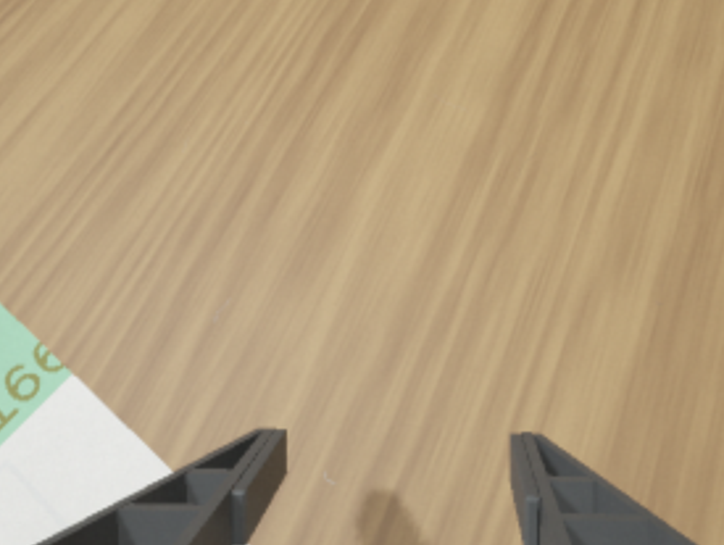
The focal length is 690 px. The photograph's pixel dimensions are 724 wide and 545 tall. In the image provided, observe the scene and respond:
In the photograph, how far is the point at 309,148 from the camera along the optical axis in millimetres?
214

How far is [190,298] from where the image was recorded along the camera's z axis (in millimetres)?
200

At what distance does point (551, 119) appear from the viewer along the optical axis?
205 millimetres

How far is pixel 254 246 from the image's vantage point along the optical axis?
8.01 inches

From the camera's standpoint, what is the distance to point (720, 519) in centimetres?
15.5
